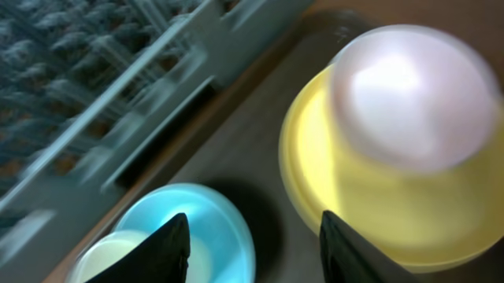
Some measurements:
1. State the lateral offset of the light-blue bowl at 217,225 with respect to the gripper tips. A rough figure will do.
3 cm to the left
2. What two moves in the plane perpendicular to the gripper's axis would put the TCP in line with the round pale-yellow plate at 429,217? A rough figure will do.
15 cm to the right; 7 cm down
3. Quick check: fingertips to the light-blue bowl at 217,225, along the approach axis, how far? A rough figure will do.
10 cm
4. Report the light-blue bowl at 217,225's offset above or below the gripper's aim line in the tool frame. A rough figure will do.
9 cm down
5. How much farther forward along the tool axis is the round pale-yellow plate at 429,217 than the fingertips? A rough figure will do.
9 cm
